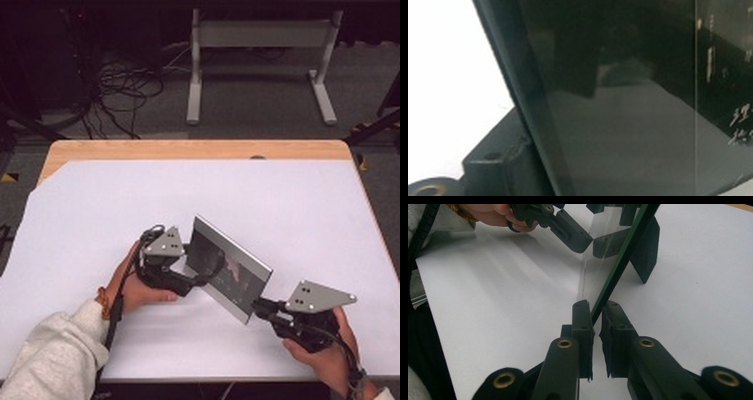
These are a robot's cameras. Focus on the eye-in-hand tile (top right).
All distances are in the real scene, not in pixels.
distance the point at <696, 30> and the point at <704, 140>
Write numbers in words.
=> Three centimetres.
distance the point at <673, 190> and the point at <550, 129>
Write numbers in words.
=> Four centimetres.
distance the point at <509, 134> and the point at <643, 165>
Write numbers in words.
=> Three centimetres.
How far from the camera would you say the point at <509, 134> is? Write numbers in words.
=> Eight centimetres.
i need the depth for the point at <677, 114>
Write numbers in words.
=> Eight centimetres.
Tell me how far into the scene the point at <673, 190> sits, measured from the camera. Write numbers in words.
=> Nine centimetres.
